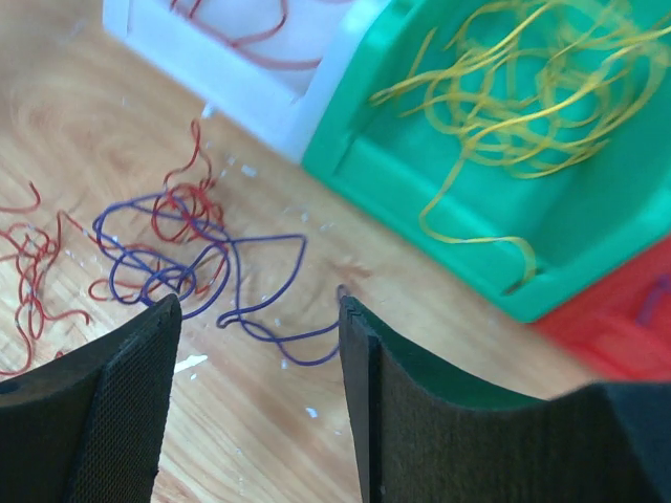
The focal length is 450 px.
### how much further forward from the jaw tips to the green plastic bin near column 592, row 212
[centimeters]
Approximately 4.5 cm.

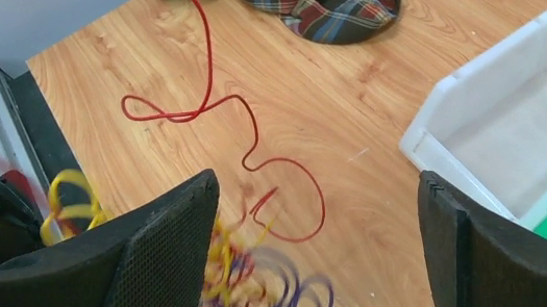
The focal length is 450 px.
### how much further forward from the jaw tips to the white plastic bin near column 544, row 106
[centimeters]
Approximately 19.5 cm.

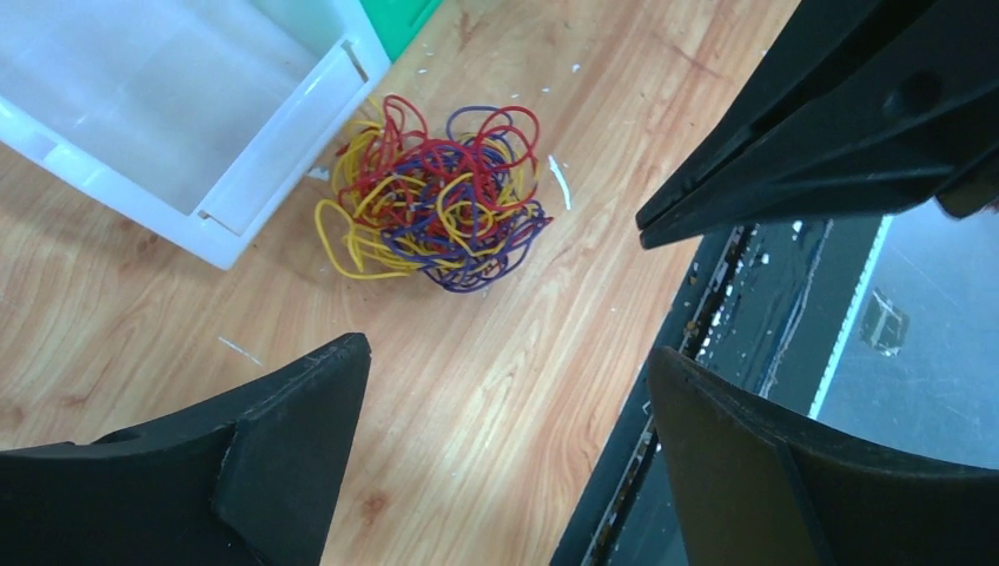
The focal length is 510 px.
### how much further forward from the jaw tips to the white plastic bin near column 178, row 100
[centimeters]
Approximately 12.7 cm.

